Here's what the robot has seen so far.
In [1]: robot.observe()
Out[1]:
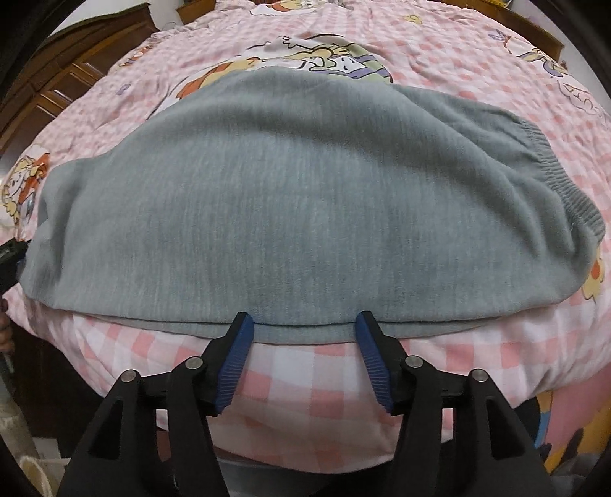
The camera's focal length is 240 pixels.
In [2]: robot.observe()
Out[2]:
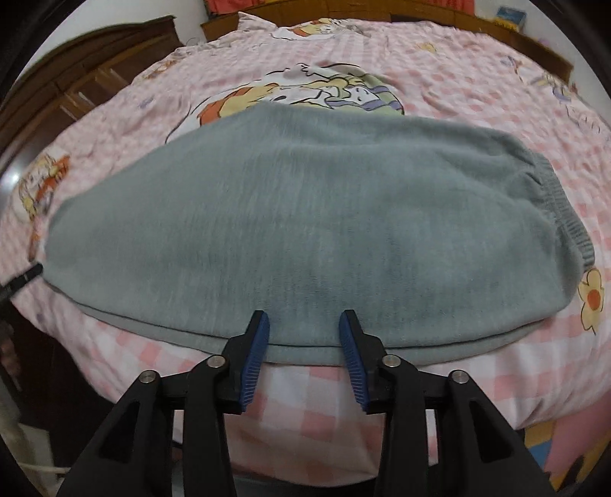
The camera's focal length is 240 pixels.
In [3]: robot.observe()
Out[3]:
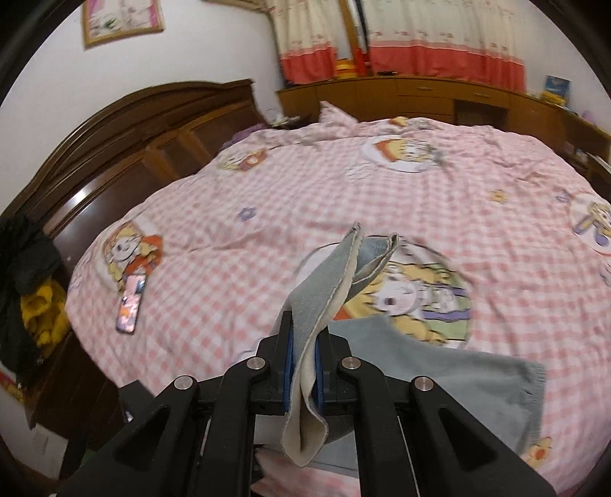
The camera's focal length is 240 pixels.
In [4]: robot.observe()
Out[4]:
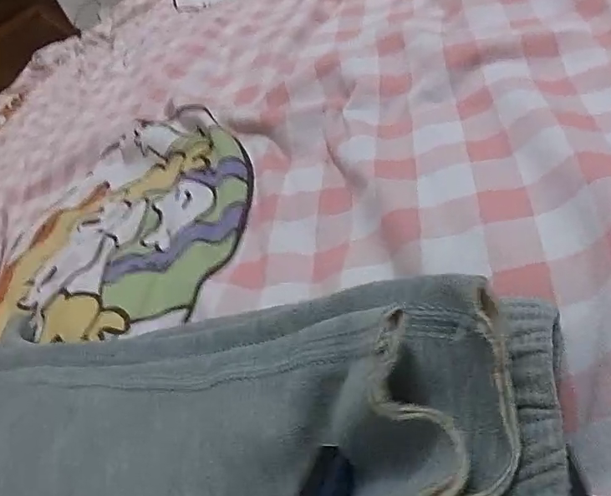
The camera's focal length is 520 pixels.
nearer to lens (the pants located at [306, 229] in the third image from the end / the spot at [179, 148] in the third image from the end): pants located at [306, 229] in the third image from the end
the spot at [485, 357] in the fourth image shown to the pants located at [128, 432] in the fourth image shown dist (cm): 13
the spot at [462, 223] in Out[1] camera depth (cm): 10
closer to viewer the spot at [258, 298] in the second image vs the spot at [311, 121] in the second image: spot at [258, 298] in the second image
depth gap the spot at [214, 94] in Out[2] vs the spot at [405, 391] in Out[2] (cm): 27
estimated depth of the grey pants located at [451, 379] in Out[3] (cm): 23
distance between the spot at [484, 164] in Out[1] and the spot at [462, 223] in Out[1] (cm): 4
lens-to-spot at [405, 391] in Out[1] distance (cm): 6
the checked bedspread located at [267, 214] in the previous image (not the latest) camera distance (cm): 59
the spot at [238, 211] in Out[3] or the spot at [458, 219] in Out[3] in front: spot at [458, 219] in Out[3]
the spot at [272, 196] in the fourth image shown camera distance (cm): 24
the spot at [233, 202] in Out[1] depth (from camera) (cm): 12
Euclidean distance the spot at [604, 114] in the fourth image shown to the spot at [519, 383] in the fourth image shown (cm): 12
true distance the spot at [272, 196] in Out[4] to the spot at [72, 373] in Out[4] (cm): 12
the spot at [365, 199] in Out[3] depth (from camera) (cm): 55
